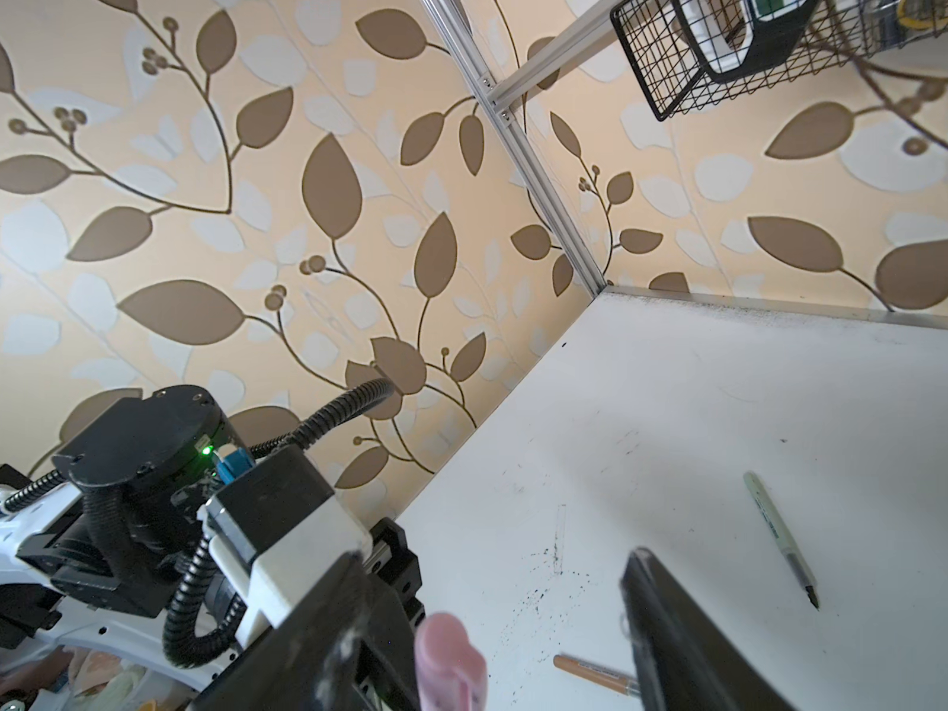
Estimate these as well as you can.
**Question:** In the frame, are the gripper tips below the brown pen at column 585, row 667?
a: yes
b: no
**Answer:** b

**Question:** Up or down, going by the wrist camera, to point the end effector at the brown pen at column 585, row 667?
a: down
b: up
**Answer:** a

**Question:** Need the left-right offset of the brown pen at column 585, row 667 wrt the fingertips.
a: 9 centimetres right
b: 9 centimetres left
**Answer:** a

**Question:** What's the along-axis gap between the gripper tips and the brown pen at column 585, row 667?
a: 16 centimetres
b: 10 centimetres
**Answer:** a

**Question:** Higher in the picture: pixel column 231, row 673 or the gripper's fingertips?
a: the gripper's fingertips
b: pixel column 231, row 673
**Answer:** a

